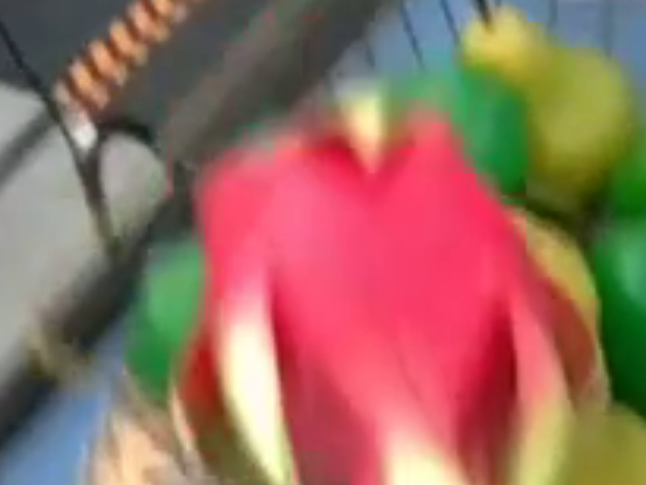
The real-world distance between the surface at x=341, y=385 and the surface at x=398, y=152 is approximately 57 millimetres.
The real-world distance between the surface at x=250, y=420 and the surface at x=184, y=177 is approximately 312 millimetres.
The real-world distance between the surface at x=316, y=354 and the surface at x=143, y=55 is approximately 1839 millimetres.
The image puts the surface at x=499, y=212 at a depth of 241 millimetres.
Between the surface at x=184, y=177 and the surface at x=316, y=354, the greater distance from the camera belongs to the surface at x=184, y=177.
